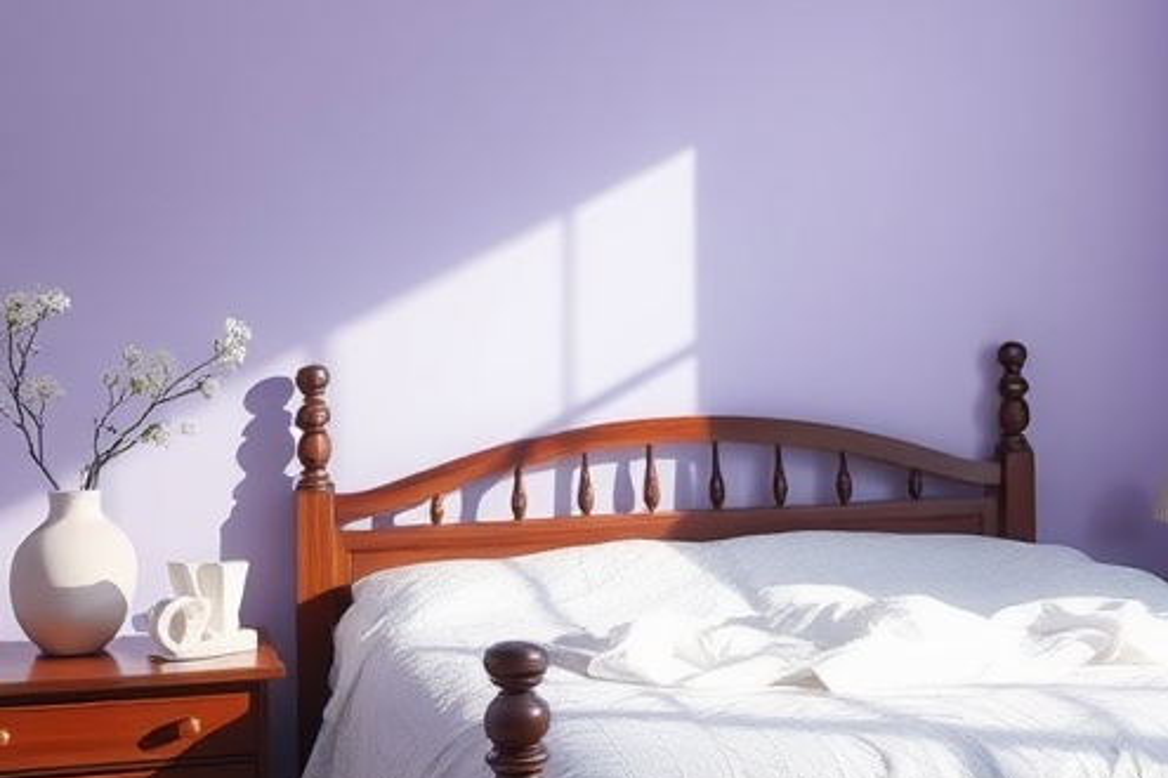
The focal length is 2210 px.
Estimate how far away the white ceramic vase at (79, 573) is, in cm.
366.8
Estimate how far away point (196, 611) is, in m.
3.688
